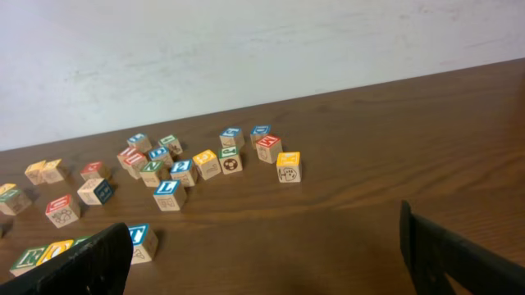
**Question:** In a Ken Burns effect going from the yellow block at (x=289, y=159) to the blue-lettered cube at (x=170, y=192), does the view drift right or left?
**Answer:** left

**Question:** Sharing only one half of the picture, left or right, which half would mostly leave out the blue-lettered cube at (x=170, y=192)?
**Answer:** right

